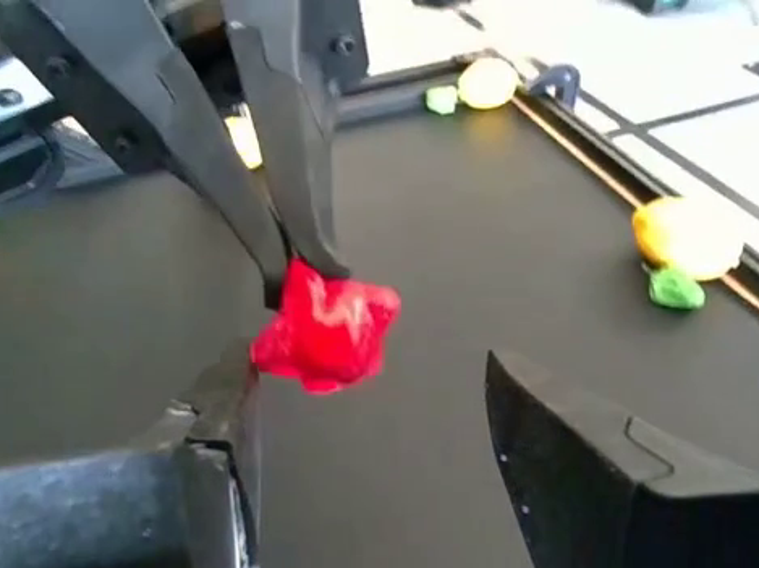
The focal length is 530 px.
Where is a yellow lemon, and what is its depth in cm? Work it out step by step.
Location: (487, 81)
Edge pixels: (467, 104), (508, 63)
Size in the image = √((508 − 467)² + (104 − 63)²) = 58 px
True size ≈ 6.7 cm
Distance from the camera = focal length × true size ÷ size in the image = 530 × 6.7 ÷ 58 = 61.2 cm
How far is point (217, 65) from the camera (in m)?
0.134
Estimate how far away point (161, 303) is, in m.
0.454
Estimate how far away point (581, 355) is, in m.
0.385
